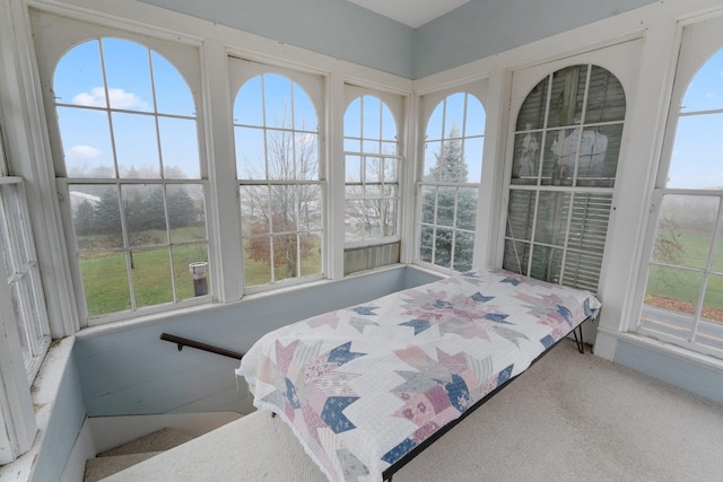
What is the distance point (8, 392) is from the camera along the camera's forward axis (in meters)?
1.01

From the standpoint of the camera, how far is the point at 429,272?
3.15m

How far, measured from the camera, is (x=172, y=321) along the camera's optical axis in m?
2.09

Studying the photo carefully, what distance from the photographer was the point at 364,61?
2693 millimetres

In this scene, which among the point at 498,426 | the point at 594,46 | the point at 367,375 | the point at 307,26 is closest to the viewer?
the point at 367,375

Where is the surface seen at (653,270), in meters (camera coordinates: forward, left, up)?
(1.92, -1.79, -0.18)

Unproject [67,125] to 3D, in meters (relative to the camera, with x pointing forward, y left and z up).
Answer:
(1.74, 1.64, 0.64)

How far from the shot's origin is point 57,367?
5.06 ft

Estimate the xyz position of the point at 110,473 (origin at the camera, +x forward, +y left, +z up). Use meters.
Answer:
(1.70, 1.37, -1.27)

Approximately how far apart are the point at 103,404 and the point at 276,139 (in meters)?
2.08

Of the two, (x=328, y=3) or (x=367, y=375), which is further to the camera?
(x=328, y=3)

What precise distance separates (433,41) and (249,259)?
8.23ft

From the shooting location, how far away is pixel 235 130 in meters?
2.23

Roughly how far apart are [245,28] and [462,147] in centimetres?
192

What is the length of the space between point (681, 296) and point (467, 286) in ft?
3.93

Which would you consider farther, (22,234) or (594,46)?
(594,46)

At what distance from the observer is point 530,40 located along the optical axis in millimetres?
2229

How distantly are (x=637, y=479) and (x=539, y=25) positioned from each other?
2.63 metres

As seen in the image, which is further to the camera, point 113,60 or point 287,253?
point 287,253

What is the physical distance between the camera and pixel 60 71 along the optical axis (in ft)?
5.57

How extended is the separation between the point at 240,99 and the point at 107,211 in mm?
1116

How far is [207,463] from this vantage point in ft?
4.73

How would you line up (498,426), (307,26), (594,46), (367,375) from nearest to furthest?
(367,375)
(498,426)
(594,46)
(307,26)
